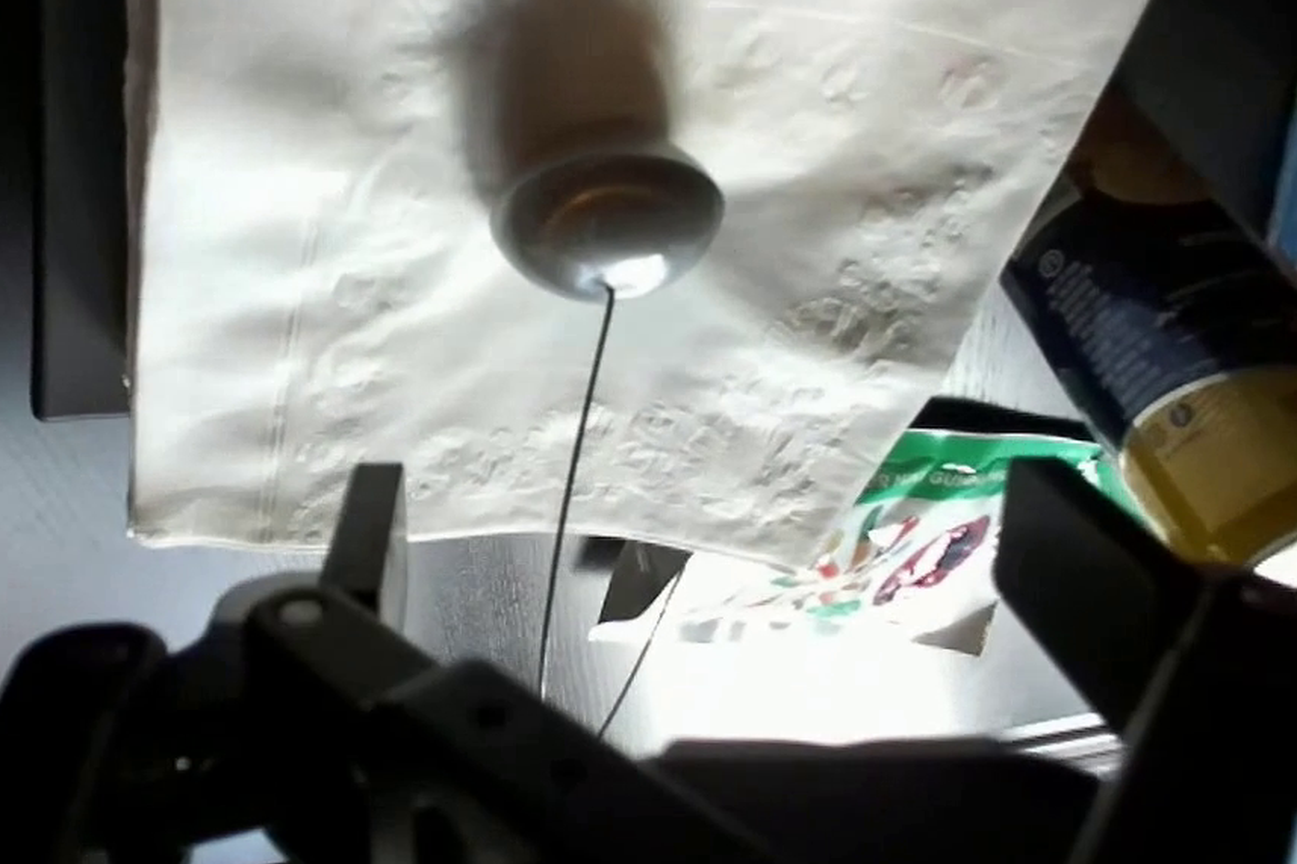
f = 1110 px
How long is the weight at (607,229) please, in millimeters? It's about 40 millimeters long.
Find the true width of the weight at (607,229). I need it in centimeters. The weight at (607,229): about 2.6 centimeters.
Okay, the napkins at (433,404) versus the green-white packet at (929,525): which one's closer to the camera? I'd say the napkins.
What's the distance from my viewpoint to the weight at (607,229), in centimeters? It's 19.0 centimeters away.
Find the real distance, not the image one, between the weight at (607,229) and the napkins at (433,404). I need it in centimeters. Best guess: 6.4 centimeters.
